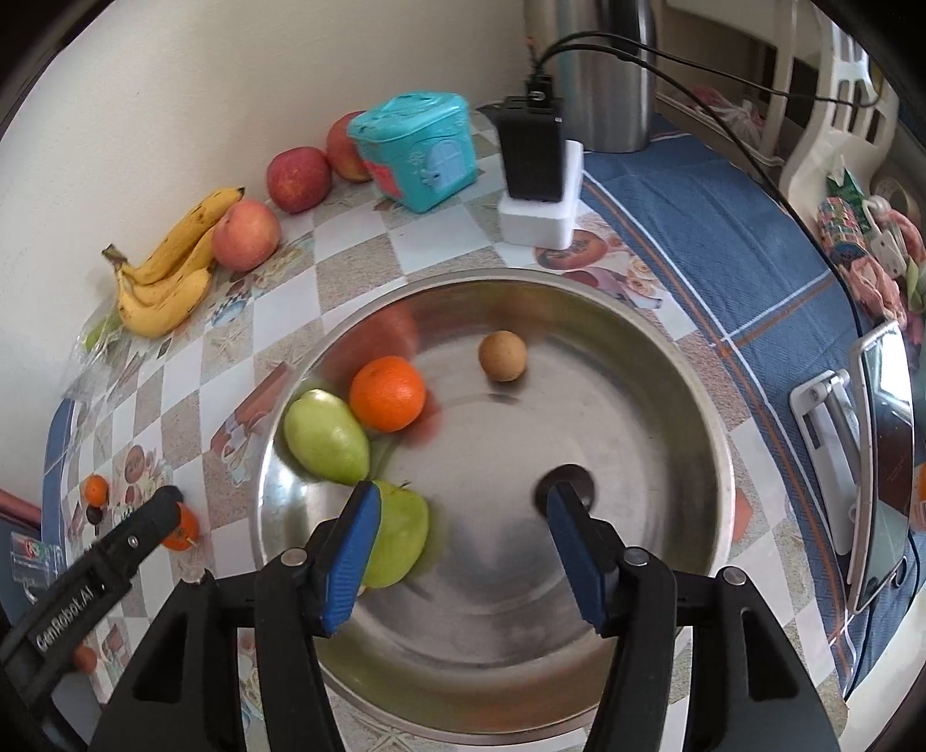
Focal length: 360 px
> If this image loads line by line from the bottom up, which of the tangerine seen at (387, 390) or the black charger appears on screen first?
the tangerine
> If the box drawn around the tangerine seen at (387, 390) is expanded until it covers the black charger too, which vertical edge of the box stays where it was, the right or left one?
left
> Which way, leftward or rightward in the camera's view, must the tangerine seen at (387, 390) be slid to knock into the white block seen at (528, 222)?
rightward
